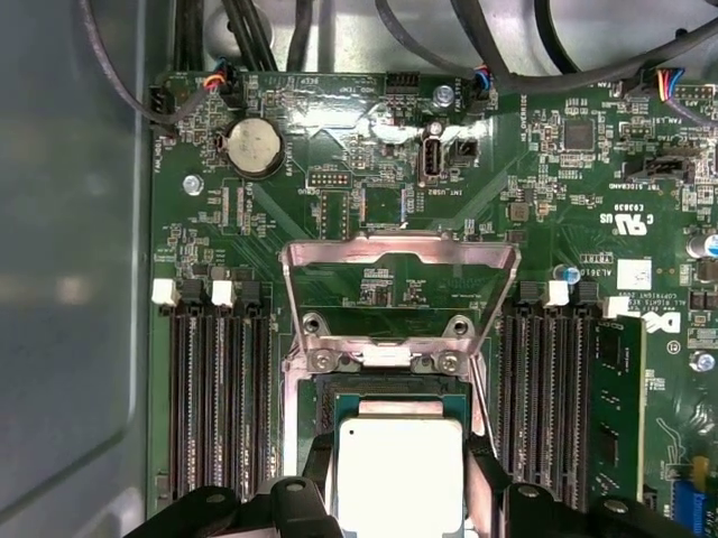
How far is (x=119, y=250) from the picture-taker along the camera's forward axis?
0.153 meters

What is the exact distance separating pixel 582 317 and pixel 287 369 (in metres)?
0.108

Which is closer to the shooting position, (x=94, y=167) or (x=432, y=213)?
(x=94, y=167)

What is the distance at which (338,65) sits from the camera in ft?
0.602

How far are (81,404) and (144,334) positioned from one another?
3.7cm

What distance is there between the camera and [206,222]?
0.168 metres

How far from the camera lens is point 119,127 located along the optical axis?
0.151 m

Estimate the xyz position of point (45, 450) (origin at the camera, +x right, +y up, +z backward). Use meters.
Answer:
(-0.083, -0.046, -0.117)

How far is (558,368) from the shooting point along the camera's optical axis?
16.4cm

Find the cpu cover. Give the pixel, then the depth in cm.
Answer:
(338, 252), 16.0 cm

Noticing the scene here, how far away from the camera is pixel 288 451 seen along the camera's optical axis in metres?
0.167

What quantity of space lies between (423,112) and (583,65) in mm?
74

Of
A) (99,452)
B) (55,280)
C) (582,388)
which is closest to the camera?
(55,280)

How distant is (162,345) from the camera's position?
166mm

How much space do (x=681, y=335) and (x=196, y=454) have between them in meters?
0.189

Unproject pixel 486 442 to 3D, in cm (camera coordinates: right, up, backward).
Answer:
(4.3, -5.4, -14.5)

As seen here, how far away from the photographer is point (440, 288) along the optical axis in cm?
16.8

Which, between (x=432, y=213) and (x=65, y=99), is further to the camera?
(x=432, y=213)
